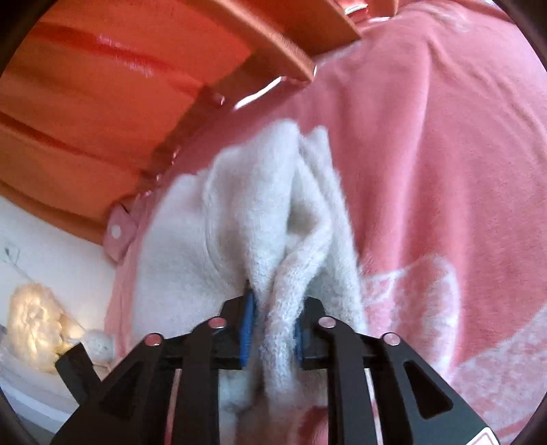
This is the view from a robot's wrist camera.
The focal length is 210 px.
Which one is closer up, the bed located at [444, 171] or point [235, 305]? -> point [235, 305]
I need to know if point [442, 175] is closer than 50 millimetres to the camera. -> no
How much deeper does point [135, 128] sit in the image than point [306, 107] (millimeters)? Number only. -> 170
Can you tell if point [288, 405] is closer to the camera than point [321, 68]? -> yes
